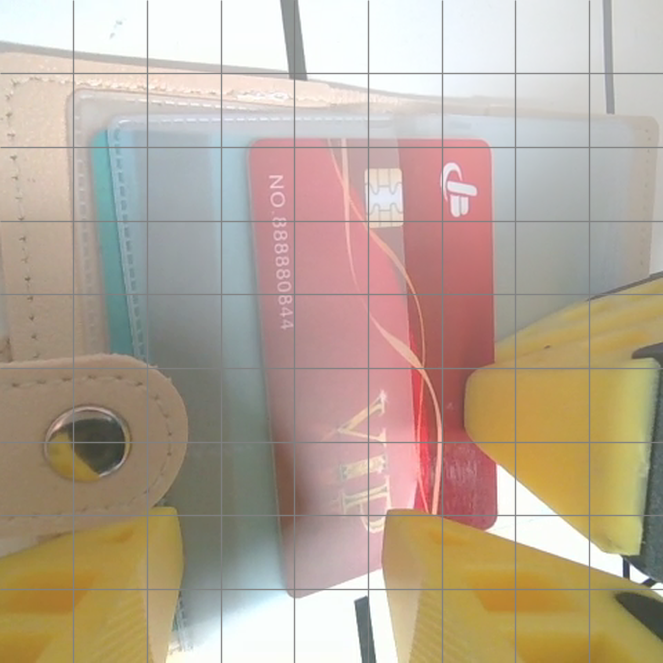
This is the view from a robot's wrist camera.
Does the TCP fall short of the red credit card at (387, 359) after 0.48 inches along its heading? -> yep
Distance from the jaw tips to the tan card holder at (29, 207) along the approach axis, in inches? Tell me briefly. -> Around 0.5 inches to go.
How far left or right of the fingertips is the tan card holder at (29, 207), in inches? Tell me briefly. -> About 1.5 inches left, I think.
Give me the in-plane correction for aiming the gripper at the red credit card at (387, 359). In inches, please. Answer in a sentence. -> Jog 0.8 inches right and 0.8 inches up.
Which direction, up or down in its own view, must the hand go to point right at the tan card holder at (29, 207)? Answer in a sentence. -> Camera frame says up.
